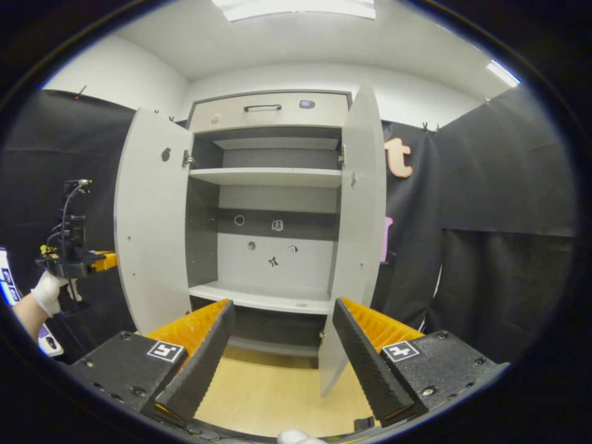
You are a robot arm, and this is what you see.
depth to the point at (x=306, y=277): 0.273 meters
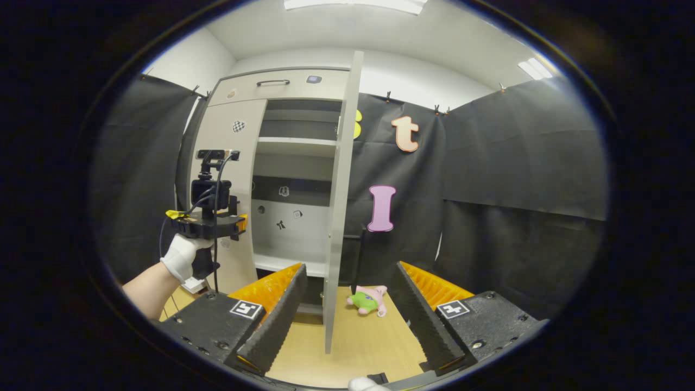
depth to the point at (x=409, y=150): 0.340 meters
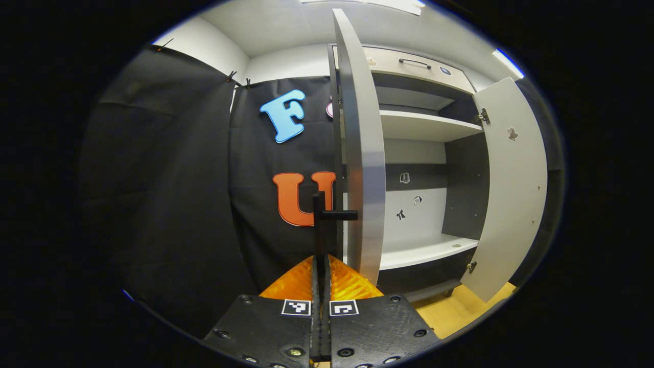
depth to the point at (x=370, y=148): 0.088 meters
